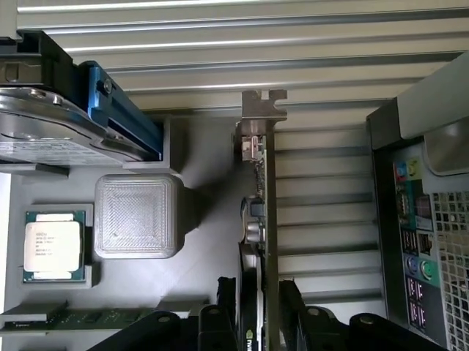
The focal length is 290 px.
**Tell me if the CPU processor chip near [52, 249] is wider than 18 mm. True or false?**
True.

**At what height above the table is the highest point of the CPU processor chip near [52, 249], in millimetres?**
Its top is 17 mm up.

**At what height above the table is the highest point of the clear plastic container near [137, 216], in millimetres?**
It reaches 143 mm.

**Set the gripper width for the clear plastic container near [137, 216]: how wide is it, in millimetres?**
Something like 29 mm.

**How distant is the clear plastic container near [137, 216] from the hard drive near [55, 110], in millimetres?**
Roughly 50 mm.

